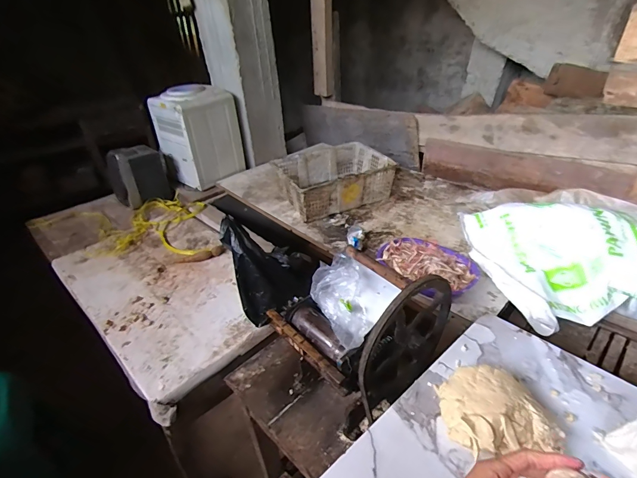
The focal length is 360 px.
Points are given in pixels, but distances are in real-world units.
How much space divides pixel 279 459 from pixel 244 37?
1.704 metres

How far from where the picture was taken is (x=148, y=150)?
5.628 feet

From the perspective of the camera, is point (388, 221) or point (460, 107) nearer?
point (388, 221)

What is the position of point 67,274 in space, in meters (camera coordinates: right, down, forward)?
(-0.916, 0.129, 1.297)

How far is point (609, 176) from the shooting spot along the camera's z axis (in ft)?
4.302

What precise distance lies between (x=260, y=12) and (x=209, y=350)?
1.491 m

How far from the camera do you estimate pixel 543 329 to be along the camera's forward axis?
914mm

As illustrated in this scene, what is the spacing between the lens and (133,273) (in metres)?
1.285

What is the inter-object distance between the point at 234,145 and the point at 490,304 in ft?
4.466

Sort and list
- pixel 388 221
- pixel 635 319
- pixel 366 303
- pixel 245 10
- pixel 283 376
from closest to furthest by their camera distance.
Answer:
pixel 366 303
pixel 283 376
pixel 635 319
pixel 388 221
pixel 245 10

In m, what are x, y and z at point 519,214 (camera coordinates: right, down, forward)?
(0.616, -0.074, 1.091)

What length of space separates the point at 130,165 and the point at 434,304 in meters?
1.510

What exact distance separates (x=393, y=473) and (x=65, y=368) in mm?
1715

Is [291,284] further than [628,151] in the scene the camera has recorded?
No

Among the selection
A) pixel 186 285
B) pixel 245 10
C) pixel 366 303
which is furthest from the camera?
pixel 245 10

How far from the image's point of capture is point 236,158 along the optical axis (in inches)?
72.20

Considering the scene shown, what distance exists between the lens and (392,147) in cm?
188.3

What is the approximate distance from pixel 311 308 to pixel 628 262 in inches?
31.54

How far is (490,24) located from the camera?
225.4 centimetres

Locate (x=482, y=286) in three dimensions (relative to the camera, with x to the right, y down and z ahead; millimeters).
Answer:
(501, 145, 1092)

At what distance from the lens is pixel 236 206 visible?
1.746 meters

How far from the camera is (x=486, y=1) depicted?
7.013 feet

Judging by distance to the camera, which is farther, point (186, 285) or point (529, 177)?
point (529, 177)
